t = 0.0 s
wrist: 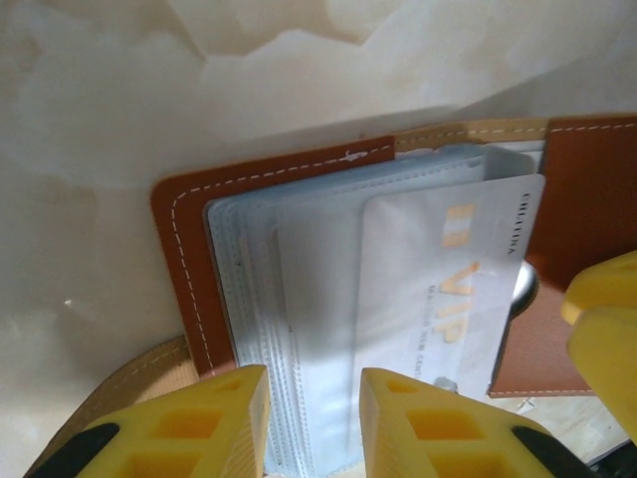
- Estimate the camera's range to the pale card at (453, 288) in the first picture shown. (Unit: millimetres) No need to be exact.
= 108
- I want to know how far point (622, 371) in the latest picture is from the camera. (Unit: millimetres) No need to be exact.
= 84
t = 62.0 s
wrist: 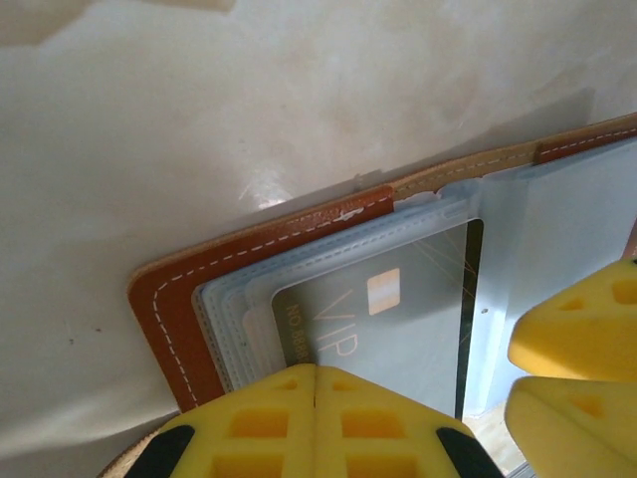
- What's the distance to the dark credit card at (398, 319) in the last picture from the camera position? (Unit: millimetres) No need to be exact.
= 97
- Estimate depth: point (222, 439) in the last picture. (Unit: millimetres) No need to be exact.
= 61
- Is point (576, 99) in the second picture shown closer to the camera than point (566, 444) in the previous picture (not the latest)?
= yep
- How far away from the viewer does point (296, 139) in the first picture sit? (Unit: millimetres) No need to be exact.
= 89
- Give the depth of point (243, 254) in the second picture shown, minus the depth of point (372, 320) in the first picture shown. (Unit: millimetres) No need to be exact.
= -25
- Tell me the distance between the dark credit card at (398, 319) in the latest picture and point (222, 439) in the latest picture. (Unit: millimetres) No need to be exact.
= 52
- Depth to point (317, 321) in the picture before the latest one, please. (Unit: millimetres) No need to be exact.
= 96
